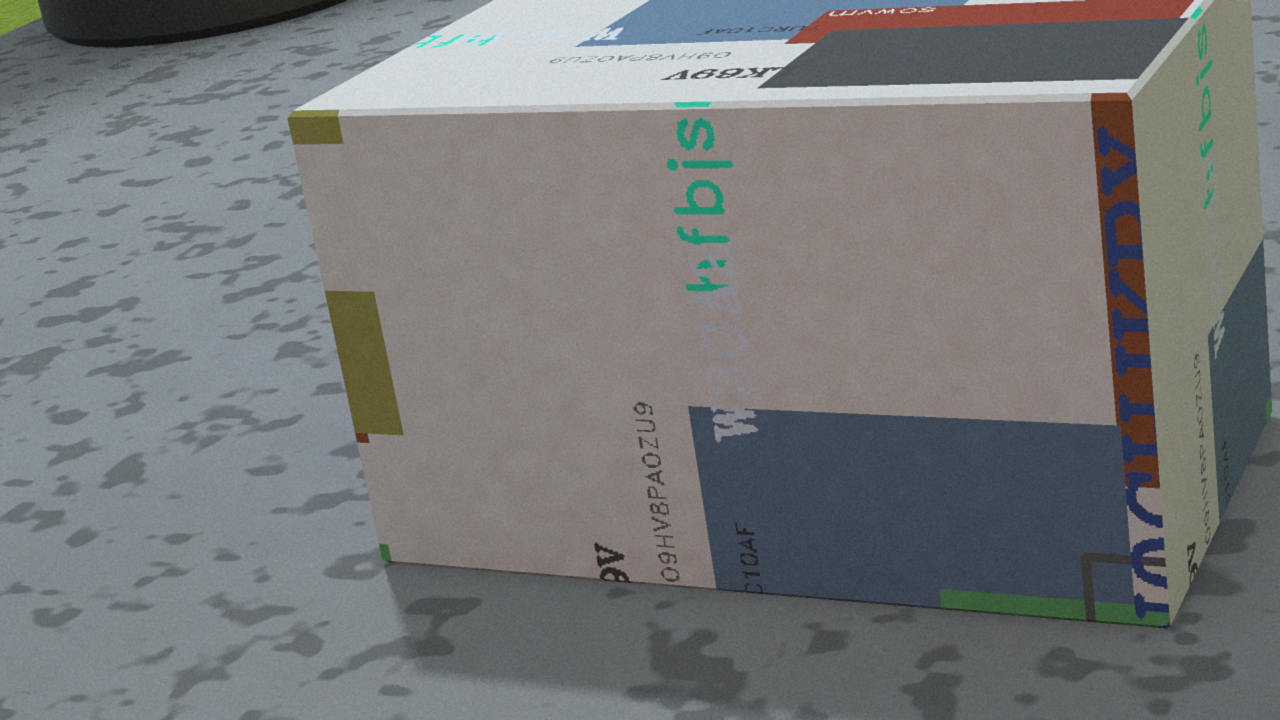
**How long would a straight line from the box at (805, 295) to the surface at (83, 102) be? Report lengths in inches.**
17.5 in

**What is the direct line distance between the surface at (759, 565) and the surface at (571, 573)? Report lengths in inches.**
1.3 in

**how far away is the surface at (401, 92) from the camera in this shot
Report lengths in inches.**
13.2 in

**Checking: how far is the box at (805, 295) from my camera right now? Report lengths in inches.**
12.2 in

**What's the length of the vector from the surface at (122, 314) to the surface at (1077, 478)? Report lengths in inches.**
10.4 in

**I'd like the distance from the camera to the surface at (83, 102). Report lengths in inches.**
27.7 in

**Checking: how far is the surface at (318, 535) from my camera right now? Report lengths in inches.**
14.8 in

